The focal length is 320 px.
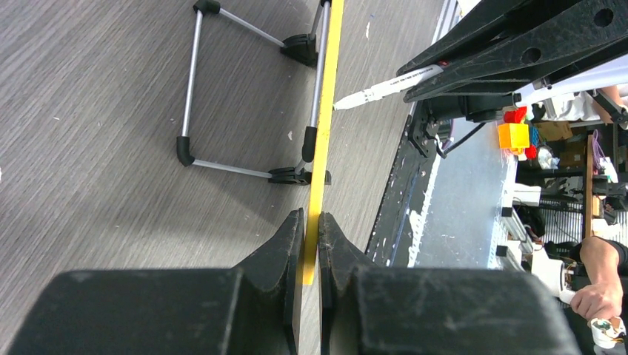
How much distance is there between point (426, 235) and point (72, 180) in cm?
52.3

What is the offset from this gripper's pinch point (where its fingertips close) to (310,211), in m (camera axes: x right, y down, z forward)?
(0.001, -0.004, -0.009)

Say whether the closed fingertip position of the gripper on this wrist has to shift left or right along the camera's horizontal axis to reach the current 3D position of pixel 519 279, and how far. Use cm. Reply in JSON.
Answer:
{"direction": "right", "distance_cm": 2.4}

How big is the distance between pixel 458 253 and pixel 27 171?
0.69 metres

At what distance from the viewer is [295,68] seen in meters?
0.37

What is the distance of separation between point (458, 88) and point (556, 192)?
4111 millimetres

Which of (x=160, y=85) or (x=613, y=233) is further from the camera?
(x=613, y=233)

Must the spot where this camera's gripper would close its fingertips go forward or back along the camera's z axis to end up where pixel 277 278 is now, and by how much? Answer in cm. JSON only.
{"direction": "back", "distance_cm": 7.5}

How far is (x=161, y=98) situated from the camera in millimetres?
267

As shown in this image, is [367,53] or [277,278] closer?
[277,278]

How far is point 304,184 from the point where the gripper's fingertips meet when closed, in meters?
0.22

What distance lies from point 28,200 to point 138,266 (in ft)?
0.28

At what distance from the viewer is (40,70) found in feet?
0.70

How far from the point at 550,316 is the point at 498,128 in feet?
3.29

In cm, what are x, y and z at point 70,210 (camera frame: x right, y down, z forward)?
(-17.1, 2.2, 22.2)

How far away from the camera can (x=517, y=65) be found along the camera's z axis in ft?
0.58

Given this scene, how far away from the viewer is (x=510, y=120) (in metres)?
0.91

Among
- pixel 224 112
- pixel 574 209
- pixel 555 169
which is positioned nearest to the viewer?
pixel 224 112

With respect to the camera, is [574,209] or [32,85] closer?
[32,85]

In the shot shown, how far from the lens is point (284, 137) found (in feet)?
1.17

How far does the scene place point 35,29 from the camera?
21.3 centimetres

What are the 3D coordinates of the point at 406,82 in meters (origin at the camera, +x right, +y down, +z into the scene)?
(0.062, -0.065, 0.214)

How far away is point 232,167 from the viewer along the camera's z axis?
309 millimetres

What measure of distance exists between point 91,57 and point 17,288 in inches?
6.51

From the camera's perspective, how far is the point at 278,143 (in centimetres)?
35.2

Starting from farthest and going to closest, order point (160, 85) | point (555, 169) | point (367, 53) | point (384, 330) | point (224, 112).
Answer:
point (555, 169)
point (367, 53)
point (224, 112)
point (160, 85)
point (384, 330)

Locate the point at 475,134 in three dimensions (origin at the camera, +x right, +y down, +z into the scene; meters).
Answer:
(0.391, -0.107, 0.766)
